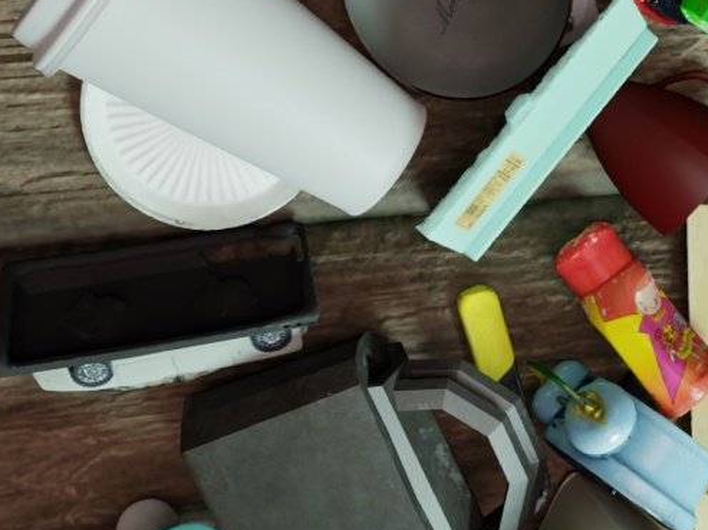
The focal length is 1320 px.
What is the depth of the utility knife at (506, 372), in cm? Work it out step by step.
Opposite edges: (472, 285), (535, 509)
True size across the view ≈ 16.0 cm
Apparent size = √((535 - 472)² + (509 - 285)²) = 233 px
Depth = focal length · true size / apparent size = 1320 · 16.0 / 233 = 90.6 cm
